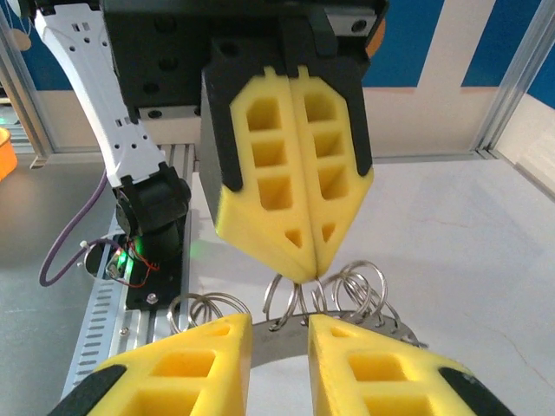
<question>Is it the point at (238, 328) or the point at (81, 167) that's farther from the camera?</question>
<answer>point at (81, 167)</answer>
<question>How far does the camera sit from the point at (414, 365), in millimetres? Just the number.</question>
<answer>65</answer>
<question>Quick one: depth of the point at (149, 172), in millimetres? Just the number.</question>
<answer>410</answer>
<question>The point at (212, 351) is how far from the camera, in millimetres? Just the number.</question>
<answer>71</answer>
